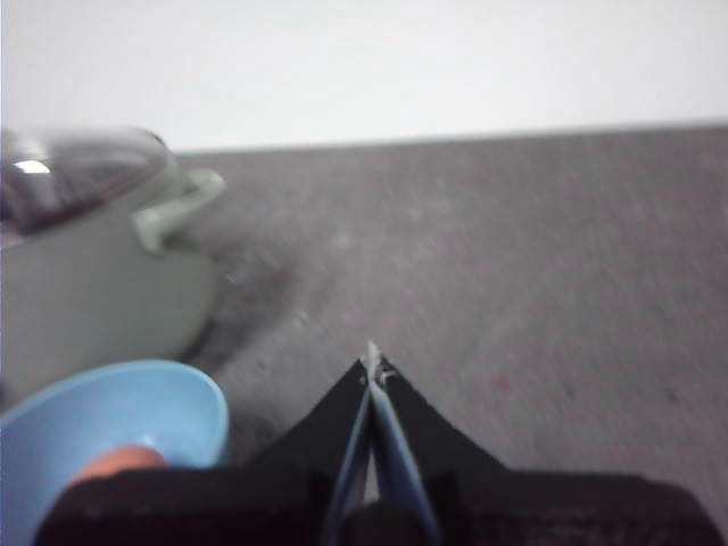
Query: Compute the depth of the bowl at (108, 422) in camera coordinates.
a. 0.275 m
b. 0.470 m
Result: a
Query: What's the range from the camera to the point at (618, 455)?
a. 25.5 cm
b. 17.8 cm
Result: a
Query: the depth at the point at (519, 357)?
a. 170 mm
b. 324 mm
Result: b
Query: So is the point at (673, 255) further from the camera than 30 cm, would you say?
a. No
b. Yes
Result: b
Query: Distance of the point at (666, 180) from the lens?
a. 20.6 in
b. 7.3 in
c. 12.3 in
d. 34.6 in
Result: a
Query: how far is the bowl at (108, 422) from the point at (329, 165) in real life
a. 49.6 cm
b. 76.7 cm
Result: a
